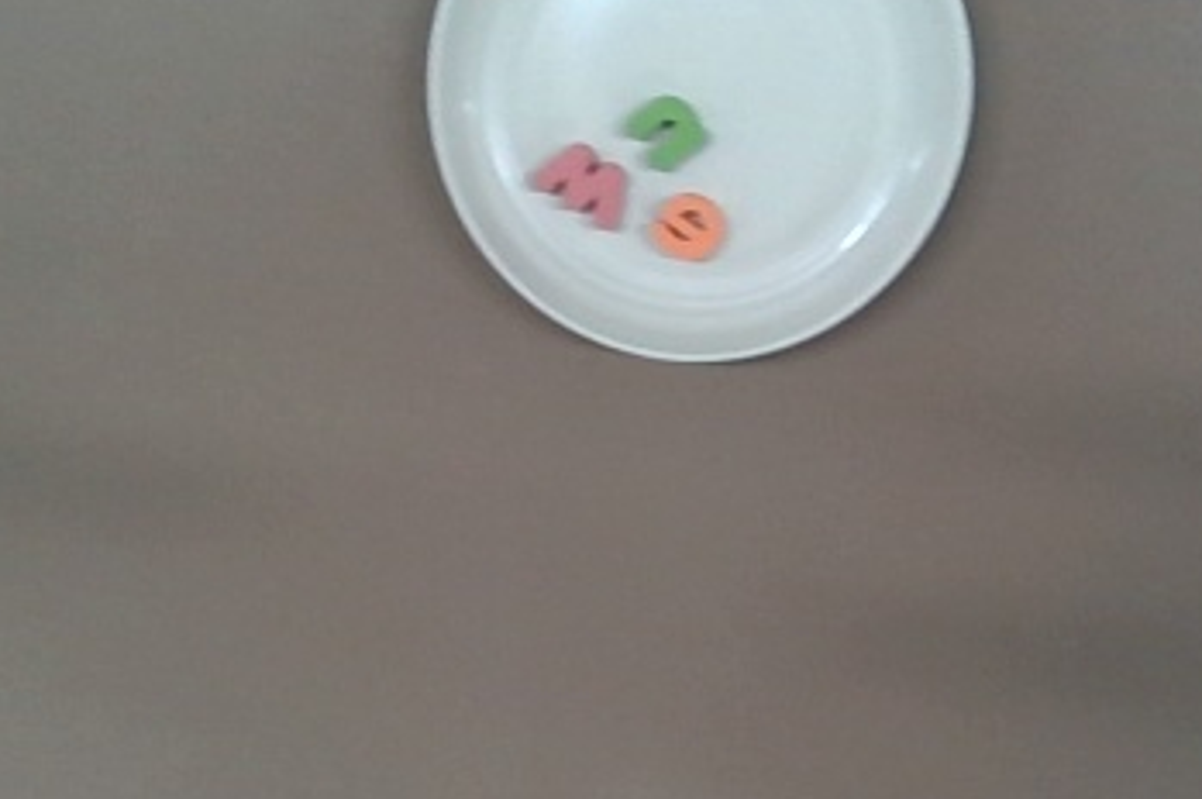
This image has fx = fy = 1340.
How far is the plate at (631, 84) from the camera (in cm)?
49.0
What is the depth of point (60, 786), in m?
0.630
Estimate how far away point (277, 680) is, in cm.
60.3
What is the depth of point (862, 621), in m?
0.572
